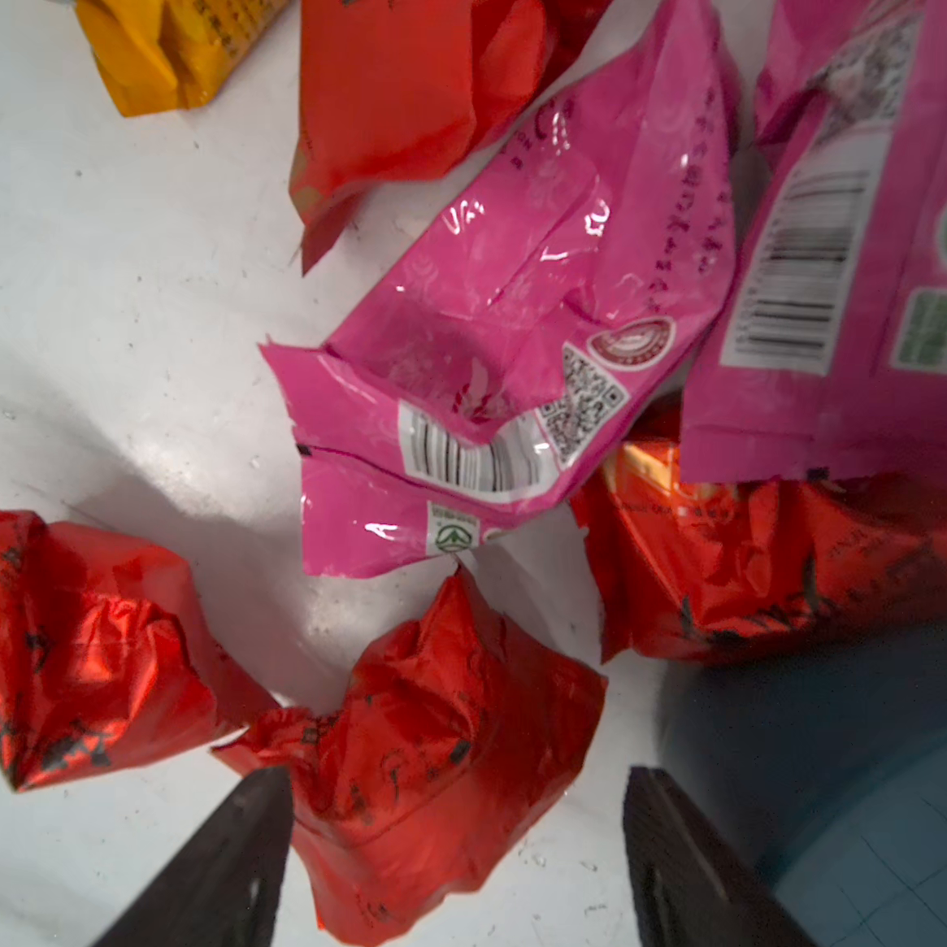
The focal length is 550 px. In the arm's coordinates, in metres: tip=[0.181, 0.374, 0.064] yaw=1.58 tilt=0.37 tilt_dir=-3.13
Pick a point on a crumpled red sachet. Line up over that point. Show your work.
Crumpled red sachet: at (441, 718)
Spot straight below the gripper: (466, 770)
Gap right in the picture ≈ -0.005 m
Gap up in the picture ≈ 0.007 m
Picture right, in the arm's axes = (cos(yaw), sin(yaw)) = (cos(1.58), sin(1.58)) = (-0.009, 1.000)
Picture up, in the arm's axes = (-sin(yaw), cos(yaw)) = (-1.000, -0.009)
Move = gap right × picture right + gap up × picture up = -0.005 × (-0.009, 1.000) + 0.007 × (-1.000, -0.009) = (-0.007, -0.005) m
Goal = tip + move = (0.181, 0.374) + (-0.007, -0.005) = (0.174, 0.369) m
Length of the move = √((-0.007)² + (-0.005)²) = 0.009 m
Lined up before the move (within 0.02 m)? 0.009 < 0.02, so yes
